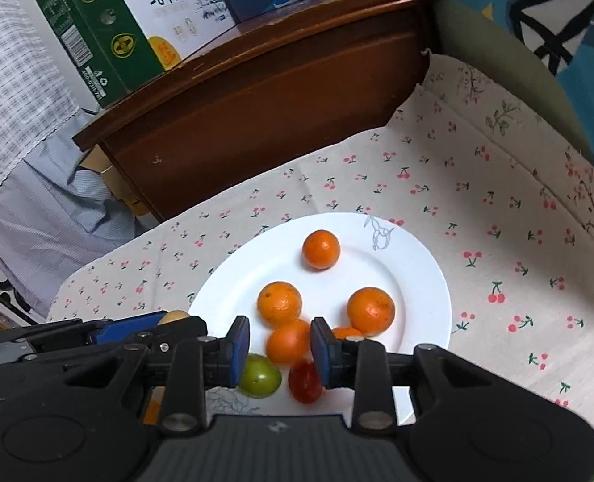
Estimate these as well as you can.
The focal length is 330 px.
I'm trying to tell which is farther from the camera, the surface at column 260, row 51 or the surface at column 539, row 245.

Farther: the surface at column 260, row 51

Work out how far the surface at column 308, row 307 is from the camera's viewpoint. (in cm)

The camera is 24.3 centimeters from the surface at column 308, row 307.

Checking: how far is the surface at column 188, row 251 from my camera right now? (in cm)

I'd say 35.3 centimeters.

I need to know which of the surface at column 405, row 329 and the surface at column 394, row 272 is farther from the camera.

I think the surface at column 394, row 272.

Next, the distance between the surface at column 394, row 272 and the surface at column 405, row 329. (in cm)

Somewhere around 4.7 centimeters.

